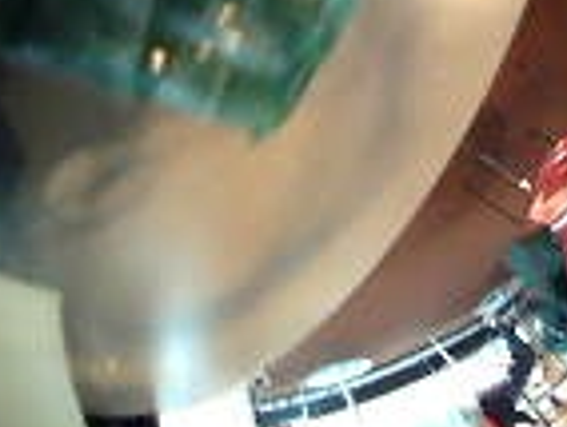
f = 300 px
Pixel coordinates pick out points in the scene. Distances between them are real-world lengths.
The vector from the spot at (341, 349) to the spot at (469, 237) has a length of 1.3 m.
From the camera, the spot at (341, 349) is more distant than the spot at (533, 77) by 1.4 m.
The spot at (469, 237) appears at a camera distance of 1.6 m.
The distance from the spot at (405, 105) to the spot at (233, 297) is 0.1 m.
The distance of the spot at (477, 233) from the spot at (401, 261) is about 0.5 m.
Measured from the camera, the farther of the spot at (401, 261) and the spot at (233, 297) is the spot at (401, 261).
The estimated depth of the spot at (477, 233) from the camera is 1.6 m.
